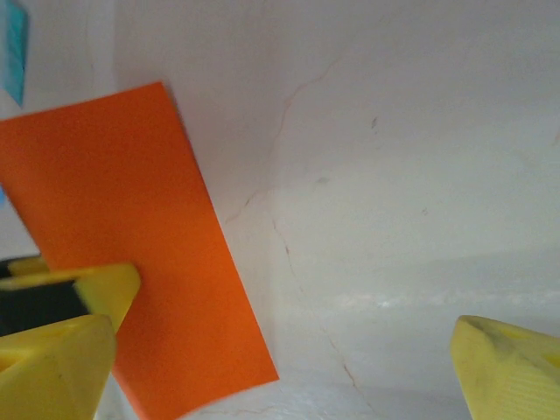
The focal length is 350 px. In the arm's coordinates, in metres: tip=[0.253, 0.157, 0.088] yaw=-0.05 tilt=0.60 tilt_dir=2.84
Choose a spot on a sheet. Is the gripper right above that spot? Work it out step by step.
Sheet: at (166, 236)
Spot straight below the gripper: (377, 239)
Offset right in the picture: about -0.120 m
Offset up in the picture: about -0.020 m
Picture right, in the arm's axes = (cos(yaw), sin(yaw)) = (cos(-0.05), sin(-0.05)) = (0.999, -0.050)
Picture up, in the arm's axes = (-sin(yaw), cos(yaw)) = (0.050, 0.999)
Move = offset right * picture right + offset up * picture up = -0.120 * (0.999, -0.050) + (-0.020) * (0.050, 0.999) = (-0.121, -0.014) m
New position = tip + move = (0.253, 0.157) + (-0.121, -0.014) = (0.132, 0.143) m
Length of the move = sqrt((-0.121)^2 + (-0.014)^2) = 0.122 m
Lined up (within 0.02 m)? 0.122 >= 0.02, so no
